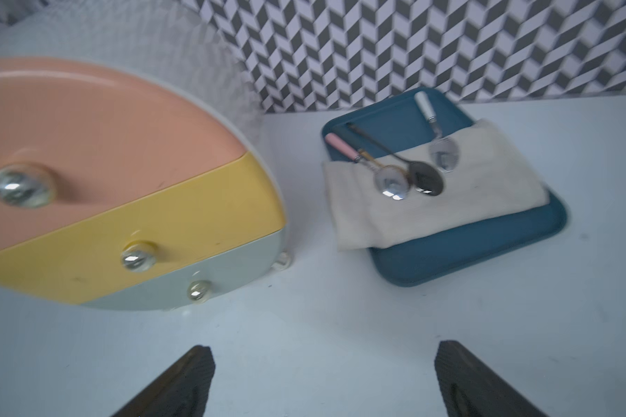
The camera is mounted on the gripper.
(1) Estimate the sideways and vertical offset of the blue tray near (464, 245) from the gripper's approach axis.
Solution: right by 17.4 cm and down by 5.8 cm
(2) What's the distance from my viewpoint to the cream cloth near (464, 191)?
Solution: 29.0 cm
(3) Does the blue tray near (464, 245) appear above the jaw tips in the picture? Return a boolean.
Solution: true
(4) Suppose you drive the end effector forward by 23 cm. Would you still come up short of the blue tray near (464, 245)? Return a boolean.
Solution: false
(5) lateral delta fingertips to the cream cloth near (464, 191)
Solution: right by 19.0 cm
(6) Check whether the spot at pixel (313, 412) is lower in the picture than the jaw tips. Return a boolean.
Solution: true
